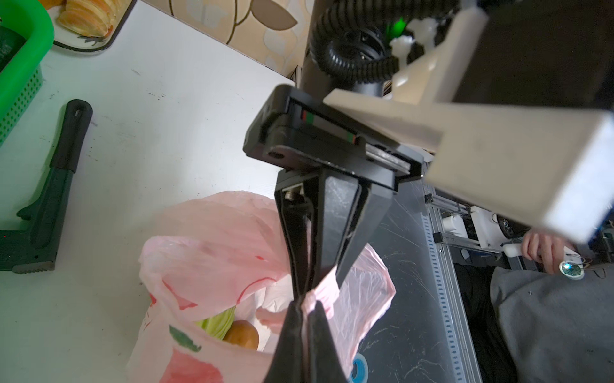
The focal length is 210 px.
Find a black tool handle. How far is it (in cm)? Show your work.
Position in the image: (77, 116)
Endpoints: (62, 168), (82, 100)
Apparent size = sqrt((82 - 62)**2 + (168 - 100)**2) = 71 px
Real size ~ 10.1 cm
Depth = focal length * real size / apparent size = 210 * 10.1 / 71 = 29.9 cm
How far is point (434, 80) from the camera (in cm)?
6.3
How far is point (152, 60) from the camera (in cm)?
40.1
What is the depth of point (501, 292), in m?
0.761
